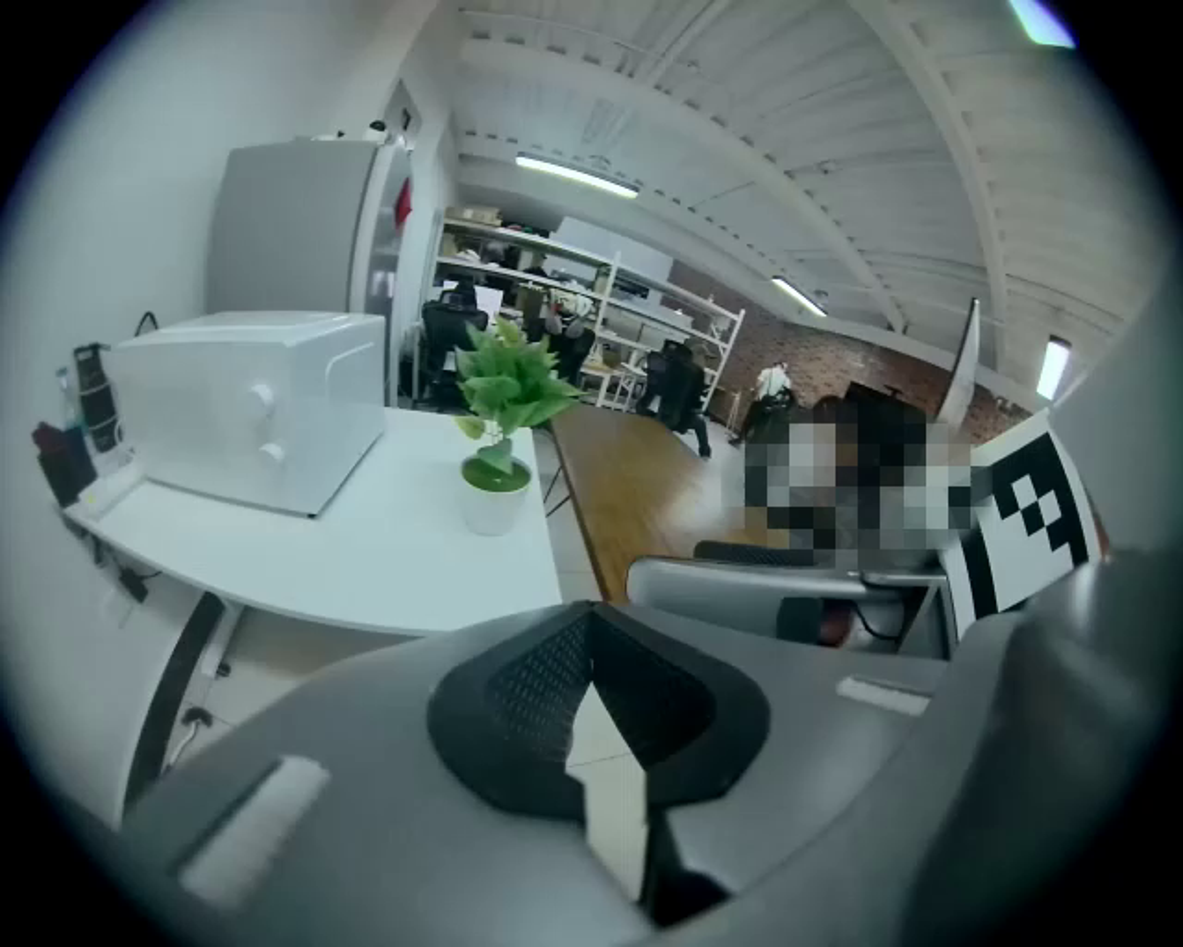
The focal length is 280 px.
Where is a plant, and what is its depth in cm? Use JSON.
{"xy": [507, 385], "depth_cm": 31.4}
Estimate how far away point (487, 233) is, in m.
2.372
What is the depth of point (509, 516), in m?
0.408
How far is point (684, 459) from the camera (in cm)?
101.4
